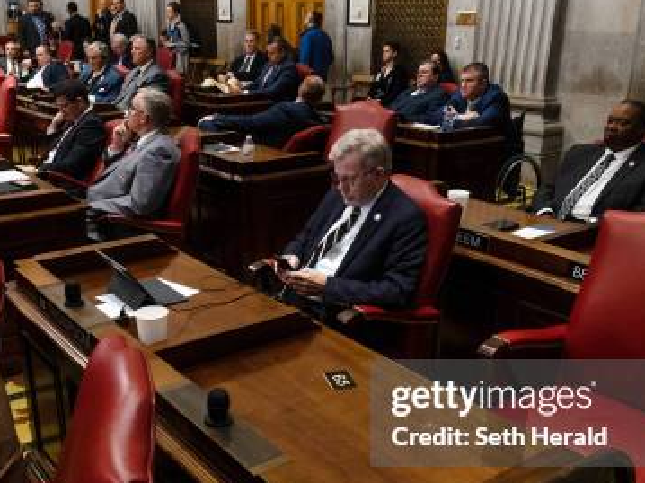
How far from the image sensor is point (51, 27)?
13.6 metres

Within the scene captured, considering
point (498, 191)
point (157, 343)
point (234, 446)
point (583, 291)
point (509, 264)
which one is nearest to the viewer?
point (234, 446)

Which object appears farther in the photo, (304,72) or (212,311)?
(304,72)

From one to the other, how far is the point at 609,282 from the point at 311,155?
2.64 meters

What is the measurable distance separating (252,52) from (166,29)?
2.79m

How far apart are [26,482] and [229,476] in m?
0.39

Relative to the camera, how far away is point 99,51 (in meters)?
7.84

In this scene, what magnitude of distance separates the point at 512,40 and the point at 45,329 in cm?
590

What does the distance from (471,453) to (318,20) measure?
309 inches

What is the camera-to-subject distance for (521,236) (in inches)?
118

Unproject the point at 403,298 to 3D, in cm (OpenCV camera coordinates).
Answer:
(28, 20, 266)

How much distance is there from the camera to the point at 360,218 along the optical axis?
2858mm

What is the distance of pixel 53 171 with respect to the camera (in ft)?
14.3

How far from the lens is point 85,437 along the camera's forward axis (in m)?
1.30

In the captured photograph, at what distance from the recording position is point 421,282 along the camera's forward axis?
273cm

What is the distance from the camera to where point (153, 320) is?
1.97m

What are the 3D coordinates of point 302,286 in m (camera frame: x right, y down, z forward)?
(-0.07, 0.16, 2.73)

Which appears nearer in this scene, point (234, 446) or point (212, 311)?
point (234, 446)

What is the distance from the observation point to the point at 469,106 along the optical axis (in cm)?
622

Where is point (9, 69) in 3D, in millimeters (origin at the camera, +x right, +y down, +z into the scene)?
(-4099, -2259, 9777)

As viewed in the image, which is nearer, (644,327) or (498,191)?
(644,327)

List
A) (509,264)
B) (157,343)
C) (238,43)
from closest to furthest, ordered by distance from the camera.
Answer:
(157,343)
(509,264)
(238,43)

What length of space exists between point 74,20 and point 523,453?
12.5 m
